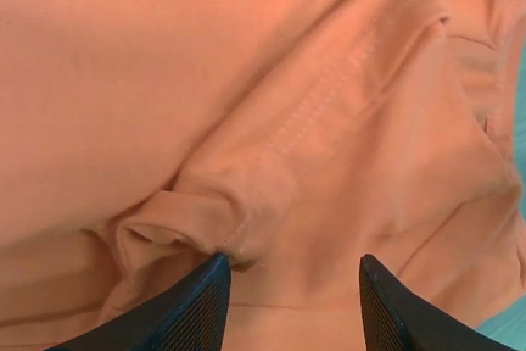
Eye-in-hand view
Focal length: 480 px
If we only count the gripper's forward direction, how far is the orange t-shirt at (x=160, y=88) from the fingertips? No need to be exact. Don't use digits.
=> four centimetres
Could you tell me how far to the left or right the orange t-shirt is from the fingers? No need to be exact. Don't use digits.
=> left four centimetres
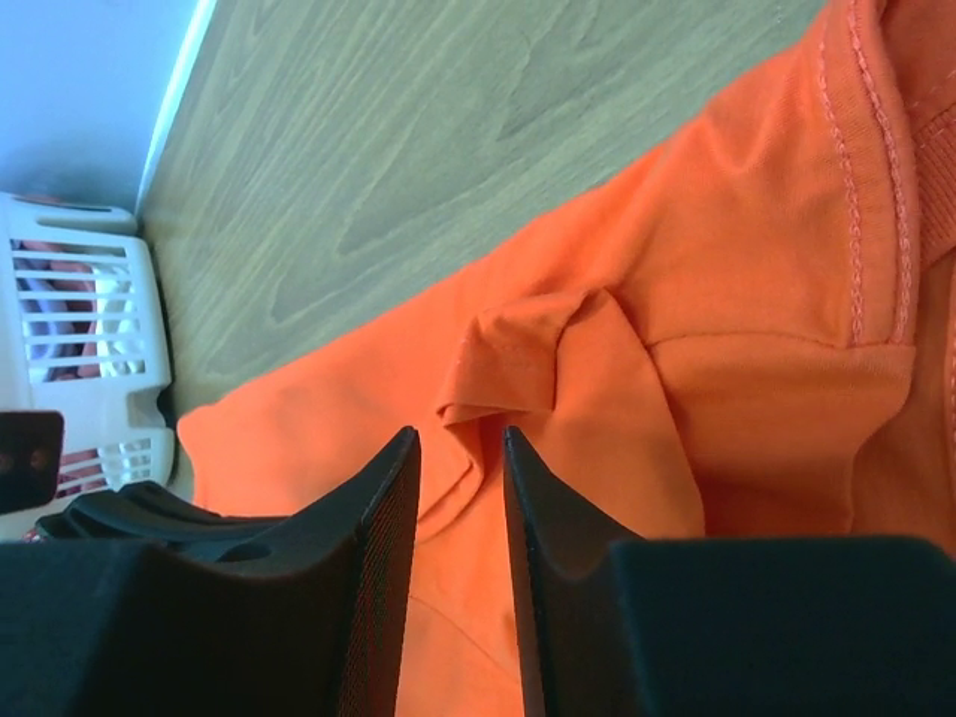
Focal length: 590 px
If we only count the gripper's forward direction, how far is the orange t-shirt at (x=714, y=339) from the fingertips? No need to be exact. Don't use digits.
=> one centimetre
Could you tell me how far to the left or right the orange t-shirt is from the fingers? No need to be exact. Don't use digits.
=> right six centimetres
